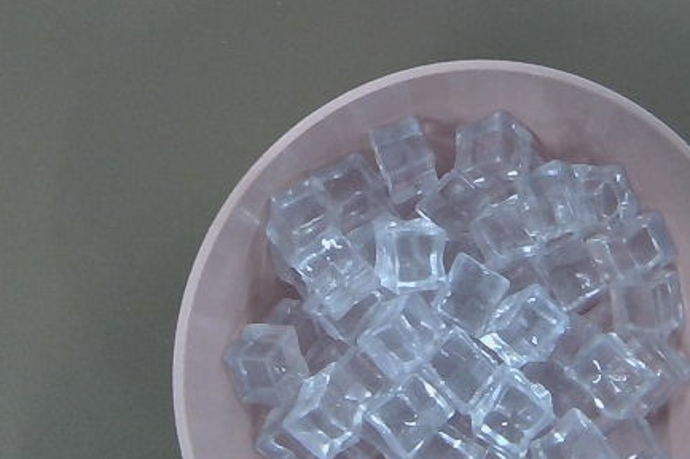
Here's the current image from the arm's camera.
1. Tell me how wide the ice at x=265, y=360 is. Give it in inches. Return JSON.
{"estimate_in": 1.0}
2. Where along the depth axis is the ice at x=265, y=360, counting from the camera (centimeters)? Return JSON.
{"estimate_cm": 26.7}
